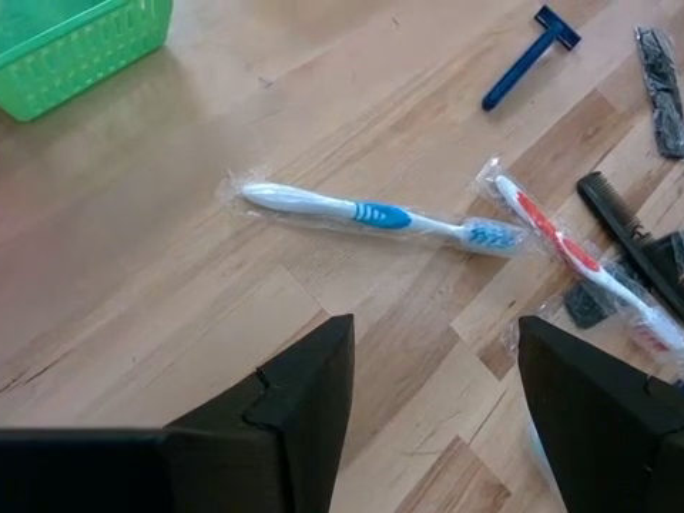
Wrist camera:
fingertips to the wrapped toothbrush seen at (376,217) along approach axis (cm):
15.7
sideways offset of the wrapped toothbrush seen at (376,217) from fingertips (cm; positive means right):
-2.0
